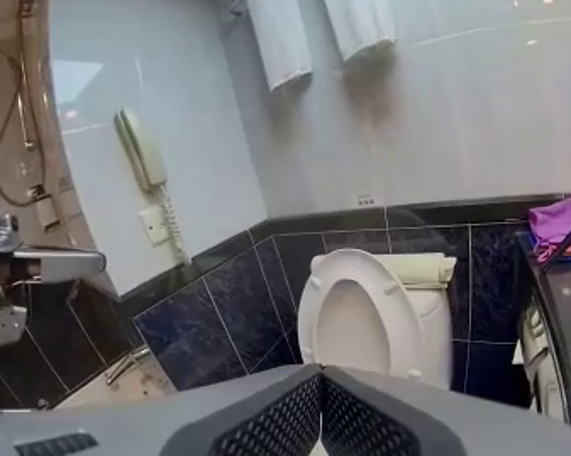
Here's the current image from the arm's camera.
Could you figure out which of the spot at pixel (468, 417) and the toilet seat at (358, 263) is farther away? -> the toilet seat at (358, 263)
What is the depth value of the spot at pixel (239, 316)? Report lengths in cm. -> 85.6 centimetres
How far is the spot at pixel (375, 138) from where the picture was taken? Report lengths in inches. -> 25.2 inches
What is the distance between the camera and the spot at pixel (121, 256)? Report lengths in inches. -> 23.2 inches
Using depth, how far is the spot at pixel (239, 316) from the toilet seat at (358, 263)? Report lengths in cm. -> 47.7 centimetres
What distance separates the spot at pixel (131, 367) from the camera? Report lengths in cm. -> 94.6 centimetres
